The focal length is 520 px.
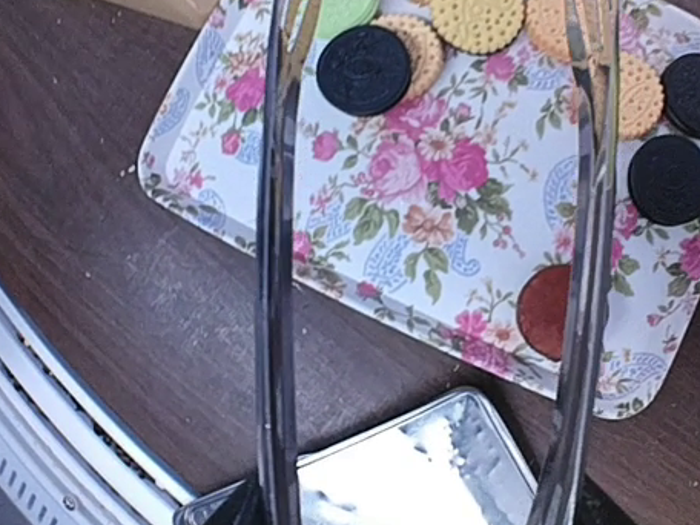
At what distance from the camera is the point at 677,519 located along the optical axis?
0.222 meters

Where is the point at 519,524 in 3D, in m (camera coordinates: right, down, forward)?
(0.083, 0.137, 0.236)

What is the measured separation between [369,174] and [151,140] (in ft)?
0.404

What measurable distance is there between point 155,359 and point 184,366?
0.020 meters

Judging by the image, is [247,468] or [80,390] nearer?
[247,468]

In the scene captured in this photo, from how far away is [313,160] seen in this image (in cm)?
26.3

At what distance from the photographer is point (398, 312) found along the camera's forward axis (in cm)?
24.6

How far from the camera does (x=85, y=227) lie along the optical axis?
29.6 centimetres

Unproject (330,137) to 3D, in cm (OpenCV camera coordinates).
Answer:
(-1.0, -6.4, 26.2)

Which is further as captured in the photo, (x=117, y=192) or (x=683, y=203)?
(x=117, y=192)

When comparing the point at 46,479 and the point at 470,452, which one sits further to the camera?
the point at 46,479

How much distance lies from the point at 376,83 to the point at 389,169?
0.044m

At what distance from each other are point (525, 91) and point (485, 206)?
0.208 feet

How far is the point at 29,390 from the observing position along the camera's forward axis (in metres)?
0.303

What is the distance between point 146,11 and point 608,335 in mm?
328

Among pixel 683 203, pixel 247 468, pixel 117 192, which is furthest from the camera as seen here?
pixel 117 192

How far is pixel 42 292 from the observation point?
30.3 centimetres

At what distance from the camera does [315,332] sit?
265 millimetres

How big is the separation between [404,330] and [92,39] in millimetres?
277

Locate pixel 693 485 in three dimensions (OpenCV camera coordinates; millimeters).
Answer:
(180, 126, 221)

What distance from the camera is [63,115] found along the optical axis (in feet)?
0.998

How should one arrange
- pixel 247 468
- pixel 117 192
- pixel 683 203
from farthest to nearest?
1. pixel 117 192
2. pixel 247 468
3. pixel 683 203

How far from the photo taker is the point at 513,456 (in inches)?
9.25
